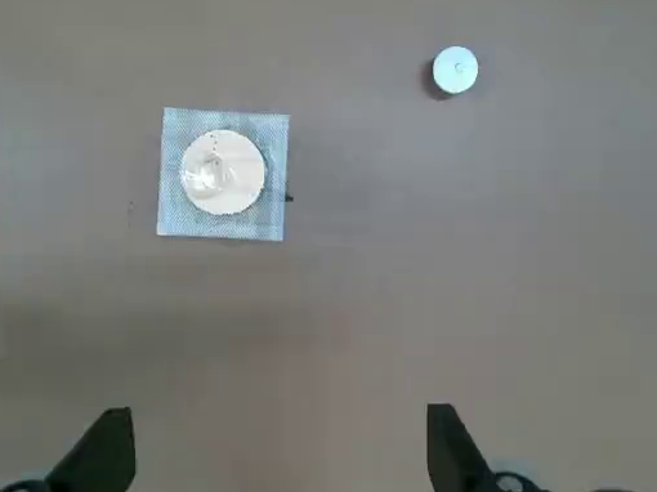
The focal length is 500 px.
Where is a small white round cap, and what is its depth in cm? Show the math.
Position in the image: (454, 68)
Endpoints: (455, 47), (455, 94)
Size in pixels = 94 - 47 = 47 px
Real size ~ 5.3 cm
Distance from the camera = focal length * real size / size in pixels = 500 * 5.3 / 47 = 56.4 cm
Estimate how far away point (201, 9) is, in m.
0.601
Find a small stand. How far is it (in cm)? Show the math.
Position in the image: (224, 171)
Endpoints: (179, 172), (263, 172)
Size in pixels = 263 - 179 = 84 px
Real size ~ 8.3 cm
Distance from the camera = focal length * real size / size in pixels = 500 * 8.3 / 84 = 49.4 cm
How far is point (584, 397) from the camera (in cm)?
63.7
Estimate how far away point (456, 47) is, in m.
0.600
